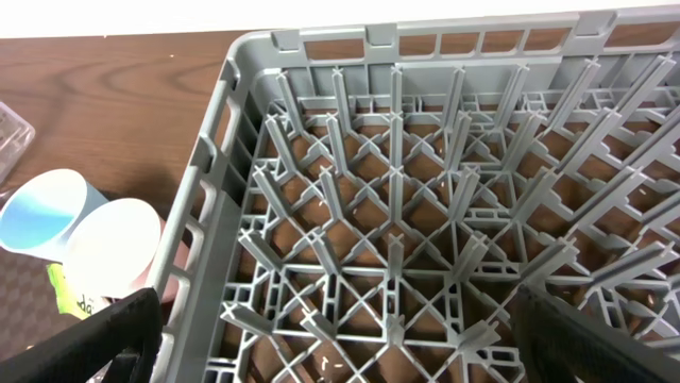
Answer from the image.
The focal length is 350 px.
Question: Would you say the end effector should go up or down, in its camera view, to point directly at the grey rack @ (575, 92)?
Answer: up

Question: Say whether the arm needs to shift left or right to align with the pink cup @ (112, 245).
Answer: left

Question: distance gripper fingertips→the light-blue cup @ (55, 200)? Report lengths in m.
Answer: 0.340

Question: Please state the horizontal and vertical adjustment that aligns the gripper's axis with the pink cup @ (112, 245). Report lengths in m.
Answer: 0.173 to the left and 0.076 down

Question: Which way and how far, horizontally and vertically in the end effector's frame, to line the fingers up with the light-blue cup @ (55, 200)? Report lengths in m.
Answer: 0.260 to the left and 0.068 down

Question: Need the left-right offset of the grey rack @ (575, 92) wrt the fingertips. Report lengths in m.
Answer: 0.215 to the right

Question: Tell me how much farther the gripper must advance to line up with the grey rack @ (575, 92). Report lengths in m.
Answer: 0.248

